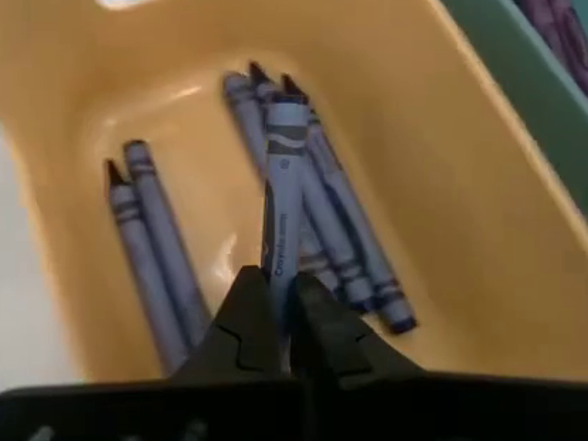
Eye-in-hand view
- Work out how far the yellow plastic bin at x=486, y=265 is from the camera's viewpoint. (Unit: mm) Tell me briefly.
- Depth: 122 millimeters.
- I'm checking: the grey-blue wax crayon at x=282, y=185 further than 60 millimeters from the camera?
- Yes.
- How far off is the yellow plastic bin at x=486, y=265 from the grey-blue wax crayon at x=282, y=185, in mm? Tell me briefly.
- That's roughly 57 millimeters.
- How far does the spot at pixel x=220, y=213 lie from the point of view of this shot, in mm? Tell me briefly.
- The spot at pixel x=220, y=213 sits about 147 millimeters away.
- Let me know the depth of the spot at pixel x=193, y=41. (Unit: mm) Tell me briefly.
- The camera is 146 millimeters from the spot at pixel x=193, y=41.
- Measure the straight-line distance from the spot at pixel x=216, y=3 to the spot at pixel x=234, y=237. (Unit: mm) Tell me briefly.
- About 73 millimeters.
